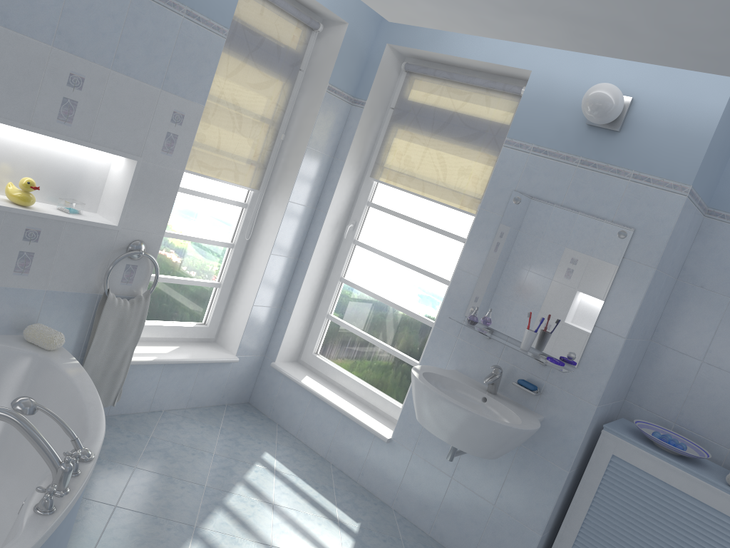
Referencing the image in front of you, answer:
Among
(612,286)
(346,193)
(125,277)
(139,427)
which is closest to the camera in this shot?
(612,286)

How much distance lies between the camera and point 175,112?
9.73 feet

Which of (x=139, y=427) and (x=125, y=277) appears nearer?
(x=125, y=277)

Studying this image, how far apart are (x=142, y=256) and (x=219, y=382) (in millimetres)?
1071

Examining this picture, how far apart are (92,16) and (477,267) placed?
6.82ft

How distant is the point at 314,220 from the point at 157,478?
176cm

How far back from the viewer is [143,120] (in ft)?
9.38

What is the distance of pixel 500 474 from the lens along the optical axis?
308 cm

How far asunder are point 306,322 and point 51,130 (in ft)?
6.54

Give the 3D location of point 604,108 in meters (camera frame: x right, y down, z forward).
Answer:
(1.05, -0.72, 2.77)

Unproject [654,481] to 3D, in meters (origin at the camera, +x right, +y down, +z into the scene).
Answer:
(1.27, 0.91, 2.78)

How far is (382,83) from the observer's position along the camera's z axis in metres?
3.84

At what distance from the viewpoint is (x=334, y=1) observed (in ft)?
11.3

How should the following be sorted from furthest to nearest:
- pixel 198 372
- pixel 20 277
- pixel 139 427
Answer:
pixel 198 372 > pixel 139 427 > pixel 20 277

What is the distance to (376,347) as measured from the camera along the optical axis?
12.6 ft

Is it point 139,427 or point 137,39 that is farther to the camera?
point 139,427

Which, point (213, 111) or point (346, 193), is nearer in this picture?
point (213, 111)

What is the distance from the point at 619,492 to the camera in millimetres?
2857

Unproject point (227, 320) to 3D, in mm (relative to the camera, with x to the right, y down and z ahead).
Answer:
(-859, 286, 3936)

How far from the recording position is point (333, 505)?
3225 millimetres

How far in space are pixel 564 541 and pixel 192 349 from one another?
2.23 meters

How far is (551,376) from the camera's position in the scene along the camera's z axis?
2.98 meters

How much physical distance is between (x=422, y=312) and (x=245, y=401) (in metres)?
1.33
